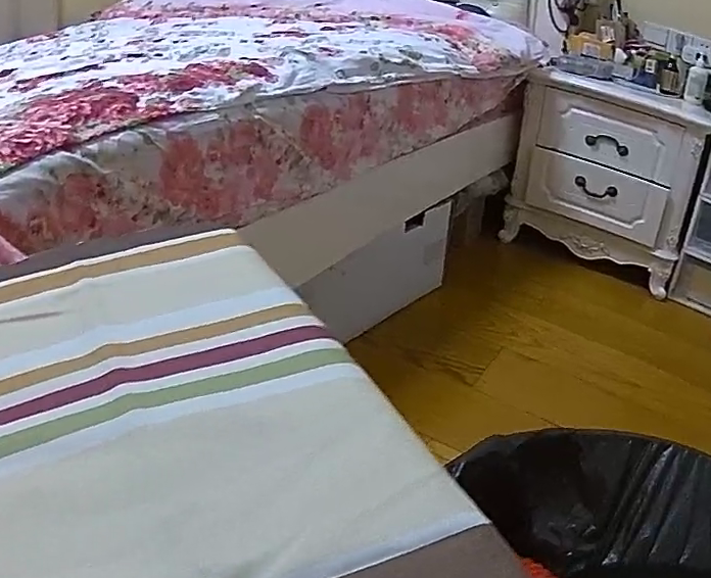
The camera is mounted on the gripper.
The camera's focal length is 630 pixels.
Between point (667, 320) and point (184, 469), the one that lies farther from the camera is point (667, 320).
The extra depth of point (547, 187) over point (386, 554) is 1.6 m.
Out of point (535, 165) and point (580, 345), closest to the camera is point (580, 345).
A straight line from point (184, 469) to point (535, 165) would be 1.7 m long.
Point (703, 258) appears at a camera distance of 1.6 m.
